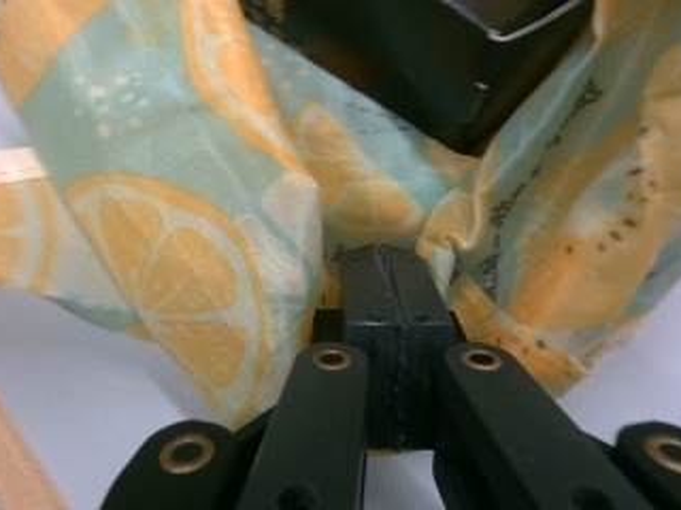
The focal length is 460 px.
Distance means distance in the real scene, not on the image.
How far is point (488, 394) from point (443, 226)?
43 millimetres

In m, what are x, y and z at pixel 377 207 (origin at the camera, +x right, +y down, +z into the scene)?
(0.008, -0.011, 0.104)

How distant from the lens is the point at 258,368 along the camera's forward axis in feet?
0.292

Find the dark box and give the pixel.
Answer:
(430, 64)

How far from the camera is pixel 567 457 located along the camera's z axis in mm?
51

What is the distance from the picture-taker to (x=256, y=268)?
3.44 inches

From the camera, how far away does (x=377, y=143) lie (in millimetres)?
104

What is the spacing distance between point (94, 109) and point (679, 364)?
142 millimetres

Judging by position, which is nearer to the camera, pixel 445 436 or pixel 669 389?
pixel 445 436

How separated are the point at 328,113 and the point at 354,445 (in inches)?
2.87

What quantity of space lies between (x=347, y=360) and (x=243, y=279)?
0.028m

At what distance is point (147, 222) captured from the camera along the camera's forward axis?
0.087 metres

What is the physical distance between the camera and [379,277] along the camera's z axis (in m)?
0.093

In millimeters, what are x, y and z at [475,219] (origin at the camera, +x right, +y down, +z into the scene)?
(28, -7, 95)

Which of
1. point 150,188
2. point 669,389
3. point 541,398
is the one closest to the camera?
point 541,398

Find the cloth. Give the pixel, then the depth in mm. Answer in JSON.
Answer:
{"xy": [239, 264], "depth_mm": 87}

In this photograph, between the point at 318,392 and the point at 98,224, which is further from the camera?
the point at 98,224

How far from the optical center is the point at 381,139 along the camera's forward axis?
104 millimetres

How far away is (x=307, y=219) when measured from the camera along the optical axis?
0.089 m
